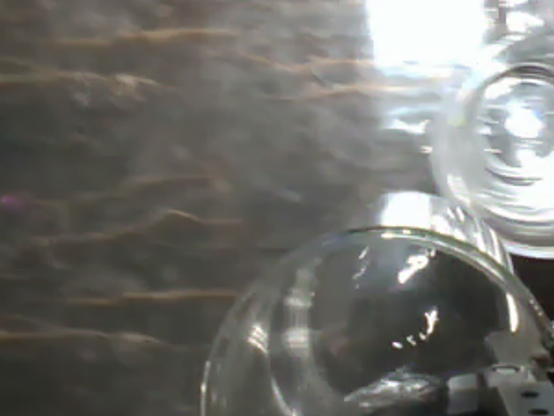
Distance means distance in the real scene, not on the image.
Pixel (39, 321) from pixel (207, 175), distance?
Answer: 129 mm
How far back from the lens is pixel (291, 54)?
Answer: 455 mm
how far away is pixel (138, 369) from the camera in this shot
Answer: 500 mm
